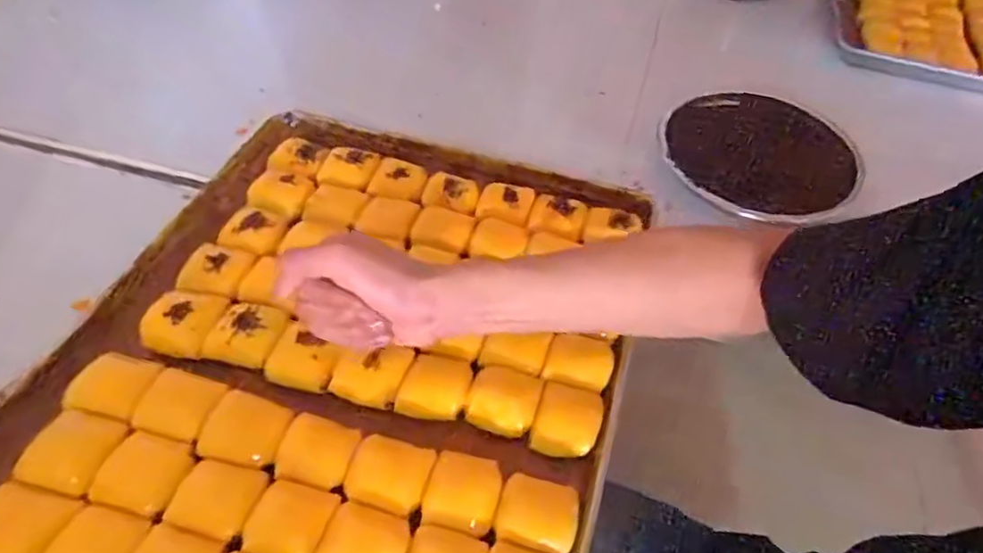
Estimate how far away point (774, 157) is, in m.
0.658
